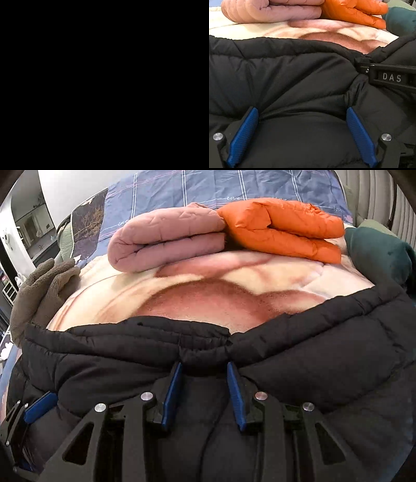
Question: How far into the scene is the black puffer jacket near x=266, y=75, counting from the camera? Roughly is fine. Use a full sentence.
Answer: The black puffer jacket near x=266, y=75 appears at a camera distance of 0.12 m.

Question: How far is pixel x=285, y=104 from me, looking through this camera? Roughly is fine. Use a full sentence.
Answer: Pixel x=285, y=104 is at a depth of 0.12 m.

Question: How far away from the viewer does pixel x=262, y=3 sit? Roughly is fine. Use a full sentence.
Answer: Pixel x=262, y=3 has a depth from the camera of 0.24 m.

Question: Tell me how far into the scene pixel x=343, y=75 sits, measured from the camera. Roughly is fine. Use a full sentence.
Answer: Pixel x=343, y=75 lies at roughly 0.14 m from the camera.

Question: Give the depth of pixel x=391, y=100 relative to the camera. Roughly is fine. Use a full sentence.
Answer: From the viewpoint of this photo, pixel x=391, y=100 is 0.13 m away.

Question: Measure the straight-line distance from pixel x=343, y=75 to pixel x=279, y=100. Roughly is fine. Use a full sentence.
Answer: The straight-line distance between pixel x=343, y=75 and pixel x=279, y=100 is 0.07 m.

Question: Range to pixel x=294, y=96? Roughly is fine. Use a full sentence.
Answer: Pixel x=294, y=96 is at a depth of 0.12 m.

